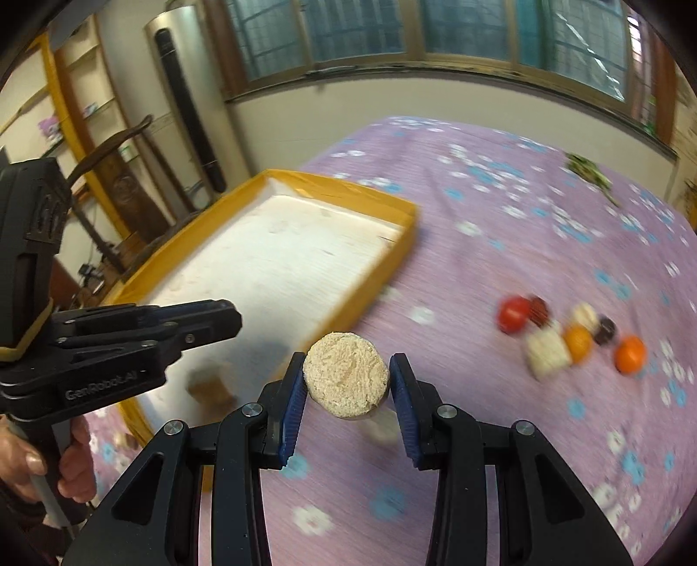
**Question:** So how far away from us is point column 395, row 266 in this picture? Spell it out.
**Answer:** Twenty-four centimetres.

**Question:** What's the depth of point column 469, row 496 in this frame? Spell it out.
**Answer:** Four centimetres.

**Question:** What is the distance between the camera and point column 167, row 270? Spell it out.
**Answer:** Twenty-seven centimetres.

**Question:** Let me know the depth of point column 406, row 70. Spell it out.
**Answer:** Ninety centimetres.

